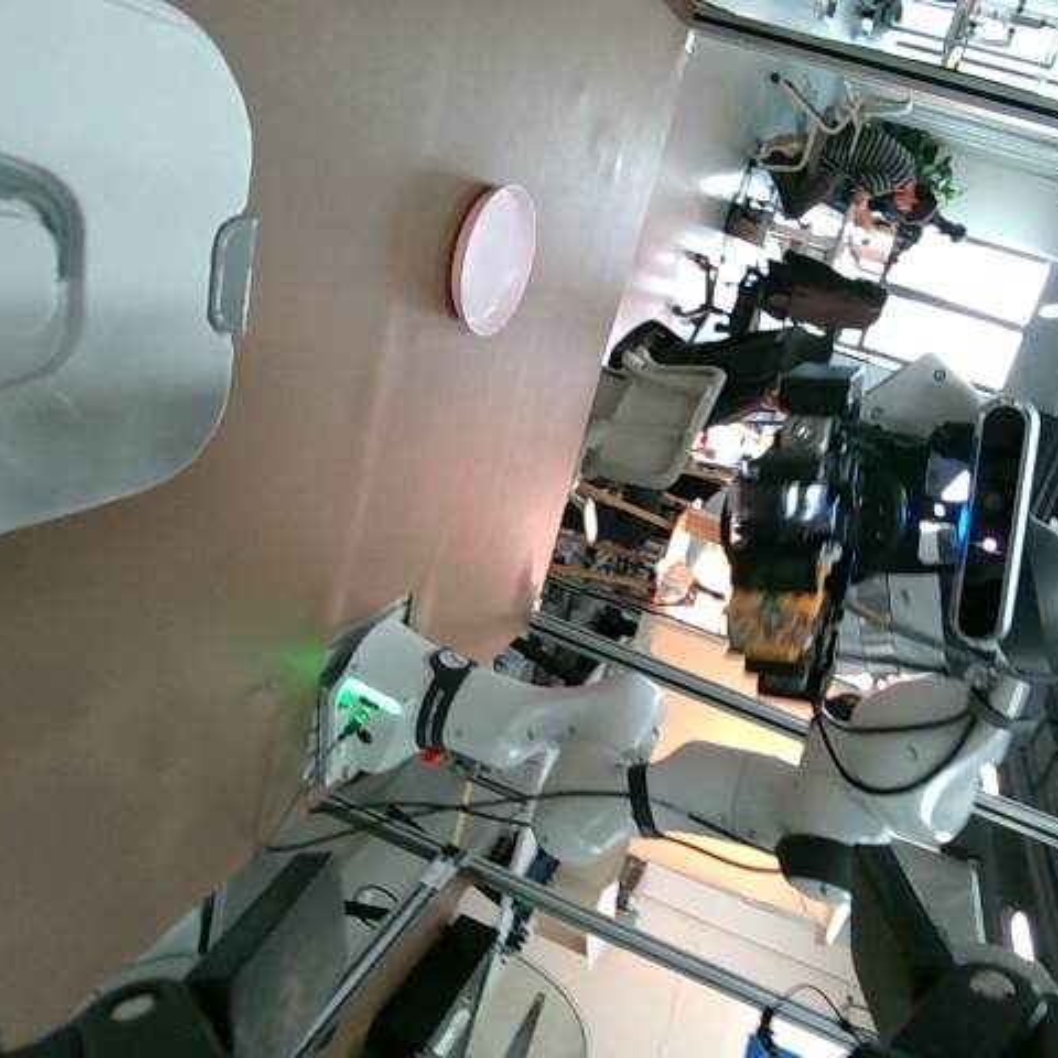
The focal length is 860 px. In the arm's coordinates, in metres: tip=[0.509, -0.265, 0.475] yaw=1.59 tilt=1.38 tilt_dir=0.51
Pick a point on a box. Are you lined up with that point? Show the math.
Box: pixel (78, 265)
Going straight down, the gripper lands: left of the image
Error right in the image ≈ 0.146 m
Error up in the image ≈ -0.115 m
Image right, in the arm's axes = (cos(yaw), sin(yaw)) = (cos(1.59), sin(1.59)) = (-0.019, 1.000)
Image up, in the arm's axes = (-sin(yaw), cos(yaw)) = (-1.000, -0.019)
Move = error right * image right + error up * image up = 0.146 * (-0.019, 1.000) + (-0.115) * (-1.000, -0.019) = (0.112, 0.148) m
Goal = tip + move = (0.509, -0.265) + (0.112, 0.148) = (0.621, -0.117) m
Length of the move = sqrt(0.112^2 + 0.148^2) = 0.186 m
Lined up (within 0.02 m)? 0.186 >= 0.02, so no
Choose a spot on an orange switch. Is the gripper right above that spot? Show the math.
Orange switch: pixel (779, 629)
Going straight down, the gripper lands: left of the image
Error right in the image ≈ 0.121 m
Error up in the image ≈ -0.172 m
Image right, in the arm's axes = (cos(yaw), sin(yaw)) = (cos(1.59), sin(1.59)) = (-0.019, 1.000)
Image up, in the arm's axes = (-sin(yaw), cos(yaw)) = (-1.000, -0.019)
Move = error right * image right + error up * image up = 0.121 * (-0.019, 1.000) + (-0.172) * (-1.000, -0.019) = (0.170, 0.124) m
Goal = tip + move = (0.509, -0.265) + (0.170, 0.124) = (0.679, -0.141) m
Length of the move = sqrt(0.170^2 + 0.124^2) = 0.210 m
Lined up (within 0.02 m)? 0.210 >= 0.02, so no
